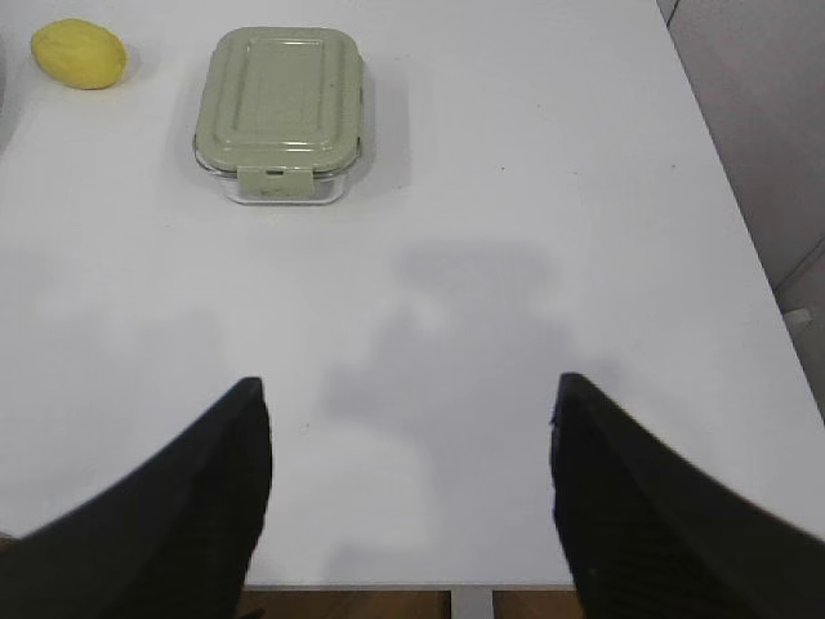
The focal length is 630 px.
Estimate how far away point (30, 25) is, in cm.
53.6
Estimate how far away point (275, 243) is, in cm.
43.0
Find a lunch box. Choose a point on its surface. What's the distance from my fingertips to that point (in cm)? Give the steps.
Where the fingertips would meet: pixel (409, 419), depth ≈ 12.1 cm
Lunch box: pixel (277, 115), depth ≈ 41.5 cm
Forward = object depth − fingertip depth = 41.5 − 12.1 = 29.4 cm
Right of the fingertips ≈ -8.9 cm
Down from the fingertips ≈ -13.8 cm
Distance = √(forward² + right² + down²) = √(29.4² + (-8.9)² + (-13.8)²) = 33.7 cm
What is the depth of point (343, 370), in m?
0.381
